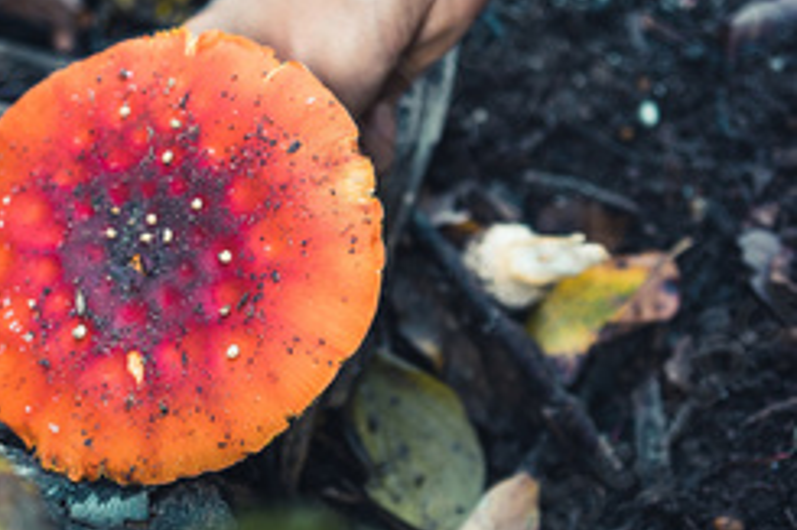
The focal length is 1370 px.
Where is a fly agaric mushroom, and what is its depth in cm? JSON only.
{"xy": [157, 258], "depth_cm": 45.0}
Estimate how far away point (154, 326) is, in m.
0.445
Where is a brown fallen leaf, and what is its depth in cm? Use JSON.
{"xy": [606, 304], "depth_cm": 52.4}
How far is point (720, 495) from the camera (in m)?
0.495
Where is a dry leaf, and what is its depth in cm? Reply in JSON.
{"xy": [418, 447], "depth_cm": 52.1}
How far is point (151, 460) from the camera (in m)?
0.434
